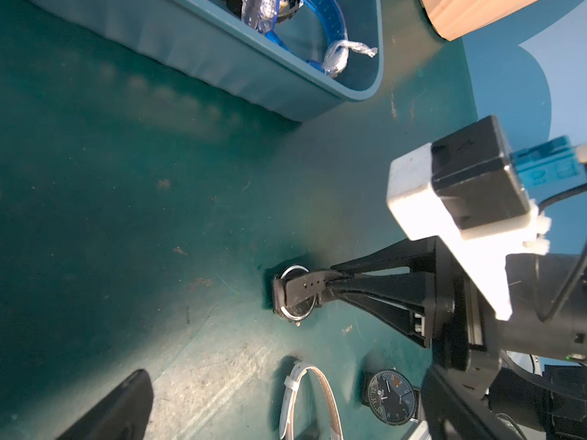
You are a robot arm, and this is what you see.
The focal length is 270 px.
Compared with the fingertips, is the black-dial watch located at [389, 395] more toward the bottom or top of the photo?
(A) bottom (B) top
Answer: A
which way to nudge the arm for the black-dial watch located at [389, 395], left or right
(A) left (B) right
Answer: B
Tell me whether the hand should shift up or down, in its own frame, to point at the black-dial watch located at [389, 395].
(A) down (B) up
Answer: A
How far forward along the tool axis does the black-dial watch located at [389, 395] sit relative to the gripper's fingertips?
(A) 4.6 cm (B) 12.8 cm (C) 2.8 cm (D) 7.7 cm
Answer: D
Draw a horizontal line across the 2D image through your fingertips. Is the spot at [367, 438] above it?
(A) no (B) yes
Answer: A
